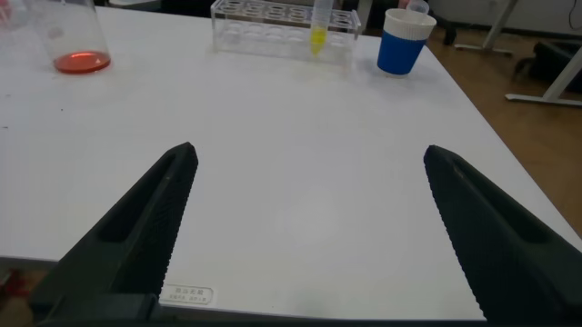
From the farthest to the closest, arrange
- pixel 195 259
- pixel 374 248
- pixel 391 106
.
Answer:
pixel 391 106 → pixel 374 248 → pixel 195 259

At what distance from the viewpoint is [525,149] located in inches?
64.69

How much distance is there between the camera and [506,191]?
1.058 feet

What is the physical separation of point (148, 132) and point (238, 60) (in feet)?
0.720

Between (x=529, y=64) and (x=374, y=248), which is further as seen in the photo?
(x=529, y=64)

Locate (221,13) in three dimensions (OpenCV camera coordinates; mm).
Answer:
(-115, -262, 501)

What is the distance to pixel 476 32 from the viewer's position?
316.6cm

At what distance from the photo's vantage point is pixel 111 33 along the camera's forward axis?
0.528 metres

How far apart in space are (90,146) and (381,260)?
0.314 metres

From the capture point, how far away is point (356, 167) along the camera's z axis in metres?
0.327

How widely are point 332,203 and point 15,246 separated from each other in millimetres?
263

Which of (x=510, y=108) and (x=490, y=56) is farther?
(x=490, y=56)

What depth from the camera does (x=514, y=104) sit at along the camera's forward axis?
2.017 m

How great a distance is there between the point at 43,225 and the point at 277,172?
0.684 ft

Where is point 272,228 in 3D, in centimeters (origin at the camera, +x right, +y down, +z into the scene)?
(-1.4, 5.4, 26.0)

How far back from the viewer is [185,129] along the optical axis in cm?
34.9

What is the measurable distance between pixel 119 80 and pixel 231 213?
0.953ft

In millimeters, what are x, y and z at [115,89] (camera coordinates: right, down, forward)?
(-234, -105, 397)

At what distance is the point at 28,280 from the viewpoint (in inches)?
34.68

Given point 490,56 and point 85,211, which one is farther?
point 490,56

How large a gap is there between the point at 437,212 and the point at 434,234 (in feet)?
0.095

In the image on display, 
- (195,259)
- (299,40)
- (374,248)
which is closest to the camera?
(195,259)

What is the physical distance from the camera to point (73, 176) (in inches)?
11.10
